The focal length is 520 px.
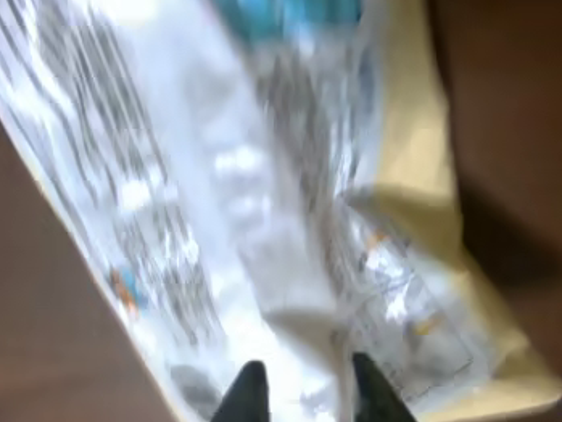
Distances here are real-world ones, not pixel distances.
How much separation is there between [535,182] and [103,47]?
0.14m

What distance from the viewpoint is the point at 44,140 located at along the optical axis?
0.534ft

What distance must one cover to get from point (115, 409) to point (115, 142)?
0.419ft

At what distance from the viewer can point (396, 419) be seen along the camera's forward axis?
6.9 centimetres

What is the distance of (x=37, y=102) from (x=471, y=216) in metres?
0.14

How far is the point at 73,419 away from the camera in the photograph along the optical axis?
231 millimetres

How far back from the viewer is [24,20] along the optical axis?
14.7 cm

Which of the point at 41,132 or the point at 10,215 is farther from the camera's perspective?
the point at 10,215

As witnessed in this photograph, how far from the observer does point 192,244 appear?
0.17m

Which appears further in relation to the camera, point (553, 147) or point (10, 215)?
point (10, 215)

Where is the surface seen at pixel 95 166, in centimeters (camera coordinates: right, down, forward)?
(-5.8, -1.4, 16.4)

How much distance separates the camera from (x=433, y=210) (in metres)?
0.16

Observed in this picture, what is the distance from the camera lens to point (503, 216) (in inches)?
6.78

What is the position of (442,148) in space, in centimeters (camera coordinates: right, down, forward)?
(4.9, -1.9, 15.8)

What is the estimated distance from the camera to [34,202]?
7.15 inches

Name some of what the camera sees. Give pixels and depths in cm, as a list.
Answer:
- snack bag [187, 165]: 15.6 cm

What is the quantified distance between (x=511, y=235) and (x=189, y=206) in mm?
108

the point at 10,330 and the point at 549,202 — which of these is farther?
the point at 10,330
